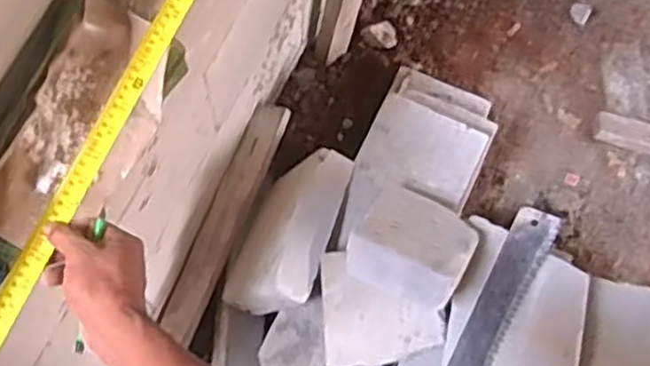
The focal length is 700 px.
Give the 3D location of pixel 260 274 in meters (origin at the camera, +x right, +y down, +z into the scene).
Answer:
(-0.111, 0.155, 1.165)

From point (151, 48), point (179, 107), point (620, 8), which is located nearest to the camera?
point (151, 48)

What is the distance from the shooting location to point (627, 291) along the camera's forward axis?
1068mm

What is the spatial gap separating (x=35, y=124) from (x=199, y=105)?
31.9 cm

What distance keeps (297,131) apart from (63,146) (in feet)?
2.379

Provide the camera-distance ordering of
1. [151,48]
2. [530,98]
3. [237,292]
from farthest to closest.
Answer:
[530,98] → [237,292] → [151,48]

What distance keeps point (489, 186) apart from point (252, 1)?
0.655 meters

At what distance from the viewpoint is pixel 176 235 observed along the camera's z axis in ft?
3.718

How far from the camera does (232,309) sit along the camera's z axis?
1265 millimetres

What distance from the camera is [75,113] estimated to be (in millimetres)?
705

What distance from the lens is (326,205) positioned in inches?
46.36

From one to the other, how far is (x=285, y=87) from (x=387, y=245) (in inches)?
19.99

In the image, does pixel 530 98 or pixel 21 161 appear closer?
pixel 21 161

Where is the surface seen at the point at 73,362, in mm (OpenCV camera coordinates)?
(-344, 244, 920)

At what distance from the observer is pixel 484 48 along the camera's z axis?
1605 millimetres

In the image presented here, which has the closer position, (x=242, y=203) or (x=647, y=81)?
(x=242, y=203)

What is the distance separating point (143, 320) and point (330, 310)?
62.8 cm

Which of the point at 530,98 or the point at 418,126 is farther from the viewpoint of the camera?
the point at 530,98

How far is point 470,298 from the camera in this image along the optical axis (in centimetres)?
109.9

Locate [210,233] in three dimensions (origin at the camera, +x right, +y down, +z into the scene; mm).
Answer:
(-206, 91, 1231)

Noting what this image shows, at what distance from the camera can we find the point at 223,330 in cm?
126.6

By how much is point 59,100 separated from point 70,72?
0.102ft

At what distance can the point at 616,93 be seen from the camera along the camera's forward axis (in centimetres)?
157.8
